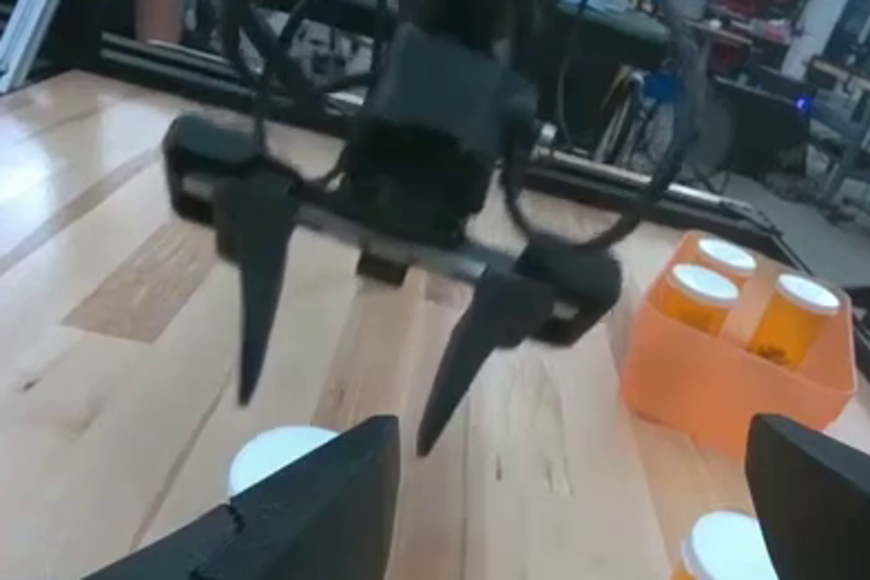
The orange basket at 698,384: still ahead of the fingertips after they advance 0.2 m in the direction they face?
yes
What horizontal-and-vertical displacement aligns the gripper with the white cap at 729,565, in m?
0.066 right, then 0.110 down
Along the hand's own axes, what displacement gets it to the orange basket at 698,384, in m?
0.102 right, then 0.128 down, then 0.283 forward
